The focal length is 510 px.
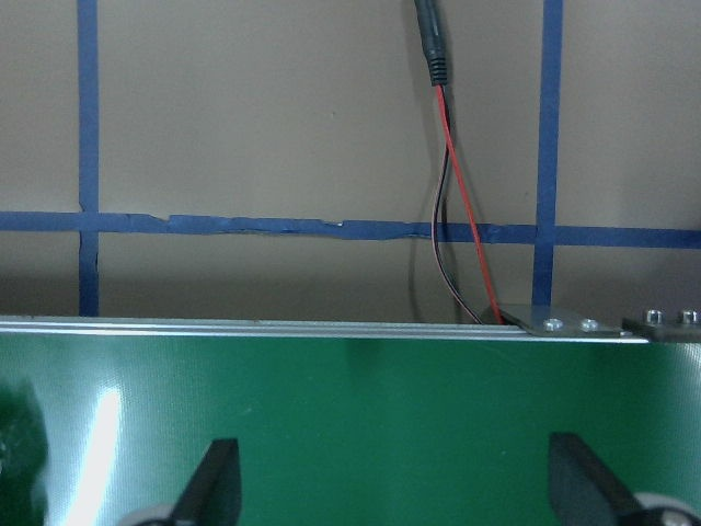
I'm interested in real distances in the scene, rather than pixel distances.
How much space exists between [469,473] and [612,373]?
2.70 inches

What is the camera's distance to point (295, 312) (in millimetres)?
266

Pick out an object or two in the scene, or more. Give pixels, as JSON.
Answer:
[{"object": "red-and-black cable", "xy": [470, 215]}]

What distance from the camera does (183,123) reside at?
0.258 meters

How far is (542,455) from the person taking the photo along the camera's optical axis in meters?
0.201

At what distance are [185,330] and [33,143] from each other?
5.74 inches

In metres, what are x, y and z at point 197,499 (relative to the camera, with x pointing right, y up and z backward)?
(-0.034, -0.052, -0.113)

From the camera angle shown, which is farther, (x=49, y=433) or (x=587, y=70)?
(x=587, y=70)

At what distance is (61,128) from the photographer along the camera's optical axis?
258 mm

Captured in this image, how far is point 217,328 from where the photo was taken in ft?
0.654

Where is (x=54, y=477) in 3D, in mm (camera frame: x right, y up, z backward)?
(-118, -84, -201)

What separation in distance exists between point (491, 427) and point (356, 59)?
0.605 feet

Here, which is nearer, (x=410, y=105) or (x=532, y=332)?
(x=532, y=332)

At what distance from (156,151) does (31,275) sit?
92mm

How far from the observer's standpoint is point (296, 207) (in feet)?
0.859

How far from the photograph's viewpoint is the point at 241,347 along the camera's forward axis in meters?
0.195

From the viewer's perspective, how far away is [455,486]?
20.2 cm
